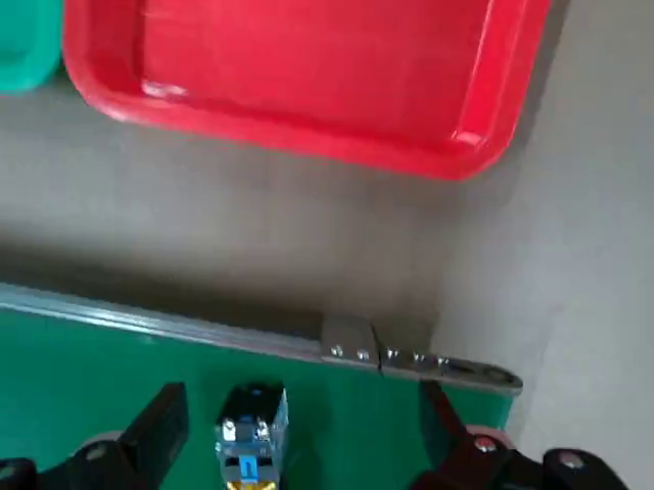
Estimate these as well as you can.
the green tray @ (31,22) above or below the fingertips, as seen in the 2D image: Above.
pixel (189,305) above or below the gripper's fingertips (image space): Above.
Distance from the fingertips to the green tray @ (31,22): 11.0 inches.
